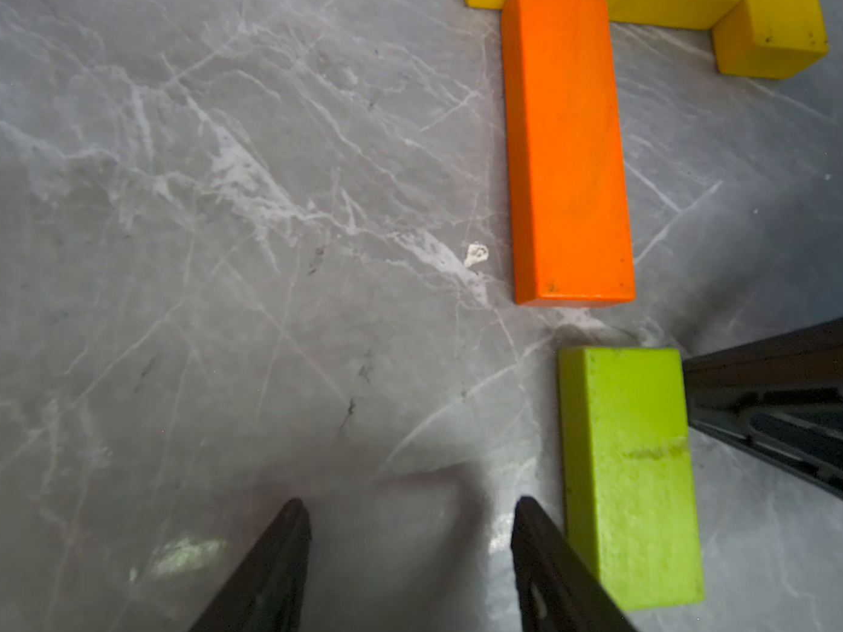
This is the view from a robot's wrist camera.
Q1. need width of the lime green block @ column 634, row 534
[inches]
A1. Around 1.3in across.

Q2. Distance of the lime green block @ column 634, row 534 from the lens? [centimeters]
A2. Somewhere near 10.0cm.

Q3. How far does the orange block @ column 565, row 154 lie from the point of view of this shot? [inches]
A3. 4.4in, roughly.

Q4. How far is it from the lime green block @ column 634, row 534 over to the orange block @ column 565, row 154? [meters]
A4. I get 0.093m.

